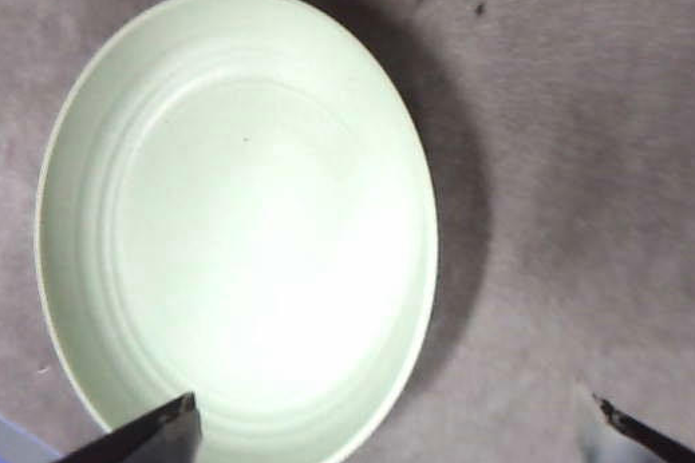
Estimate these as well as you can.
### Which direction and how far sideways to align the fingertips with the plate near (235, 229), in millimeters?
Roughly 66 millimeters to the left.

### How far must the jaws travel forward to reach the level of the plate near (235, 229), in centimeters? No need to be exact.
Approx. 14 centimeters.

